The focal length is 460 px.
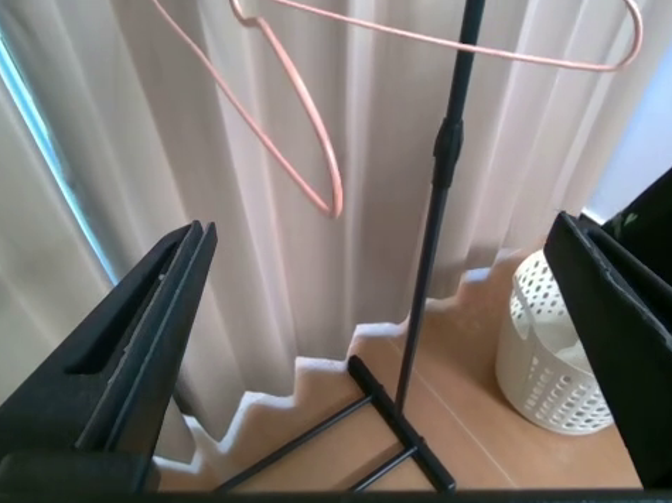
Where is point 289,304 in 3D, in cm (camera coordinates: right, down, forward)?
(-10.9, 12.4, 108.6)

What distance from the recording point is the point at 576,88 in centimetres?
109.1

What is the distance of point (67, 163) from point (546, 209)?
1348 millimetres

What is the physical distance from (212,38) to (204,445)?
955mm

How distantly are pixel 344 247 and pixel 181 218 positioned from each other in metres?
0.340

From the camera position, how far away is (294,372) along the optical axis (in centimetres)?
120.2

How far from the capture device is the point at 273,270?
906mm

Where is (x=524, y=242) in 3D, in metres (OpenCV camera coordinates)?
(0.635, -0.032, 1.541)

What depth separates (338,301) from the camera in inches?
42.34

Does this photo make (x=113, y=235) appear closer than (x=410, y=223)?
Yes

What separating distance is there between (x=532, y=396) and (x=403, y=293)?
1.315 ft

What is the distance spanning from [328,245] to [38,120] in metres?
0.548

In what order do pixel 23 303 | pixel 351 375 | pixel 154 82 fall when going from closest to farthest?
pixel 154 82, pixel 23 303, pixel 351 375

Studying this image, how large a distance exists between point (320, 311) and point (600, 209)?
104.4 centimetres

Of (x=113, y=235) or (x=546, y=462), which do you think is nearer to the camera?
(x=113, y=235)

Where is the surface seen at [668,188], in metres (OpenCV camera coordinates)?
(0.447, -0.085, 0.606)

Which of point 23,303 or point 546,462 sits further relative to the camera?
point 546,462

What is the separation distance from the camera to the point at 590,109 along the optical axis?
119.6cm

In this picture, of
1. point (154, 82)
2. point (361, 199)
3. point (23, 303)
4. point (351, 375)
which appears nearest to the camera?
point (154, 82)

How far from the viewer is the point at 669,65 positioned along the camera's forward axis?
1.170 m

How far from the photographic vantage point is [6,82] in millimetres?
464

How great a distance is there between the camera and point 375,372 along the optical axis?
4.163 feet

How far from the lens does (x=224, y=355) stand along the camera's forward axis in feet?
3.306
